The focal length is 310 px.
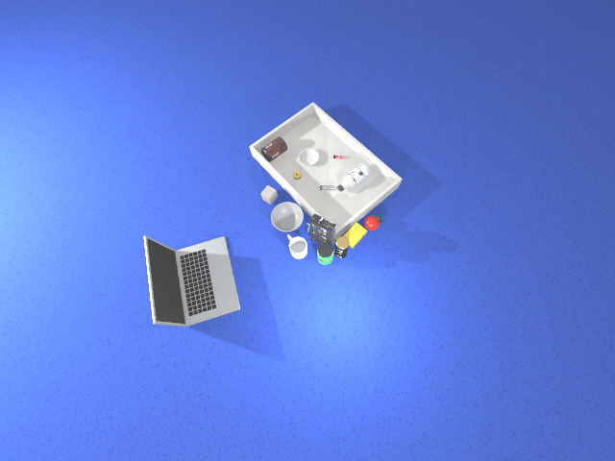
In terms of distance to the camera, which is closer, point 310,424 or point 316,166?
point 310,424

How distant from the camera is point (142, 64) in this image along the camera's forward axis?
179.1 centimetres

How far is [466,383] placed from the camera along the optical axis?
3.622 feet

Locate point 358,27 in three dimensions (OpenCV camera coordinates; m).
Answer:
(0.308, -1.216, 1.831)

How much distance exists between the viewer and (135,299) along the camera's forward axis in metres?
1.272

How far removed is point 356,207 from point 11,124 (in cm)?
191.5

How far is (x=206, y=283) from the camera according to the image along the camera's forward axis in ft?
4.168

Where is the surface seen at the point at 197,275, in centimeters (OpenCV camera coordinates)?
(-46.2, 18.8, 128.6)

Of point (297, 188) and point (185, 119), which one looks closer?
point (297, 188)

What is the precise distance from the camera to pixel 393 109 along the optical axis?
1588 mm

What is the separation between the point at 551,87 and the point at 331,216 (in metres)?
1.368

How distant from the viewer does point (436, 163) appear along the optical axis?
4.769 ft

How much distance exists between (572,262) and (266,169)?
4.469 feet

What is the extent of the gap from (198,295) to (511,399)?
1.225m

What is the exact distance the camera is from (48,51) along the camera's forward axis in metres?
1.871

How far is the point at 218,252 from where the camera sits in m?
1.321

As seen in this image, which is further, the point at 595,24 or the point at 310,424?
the point at 595,24
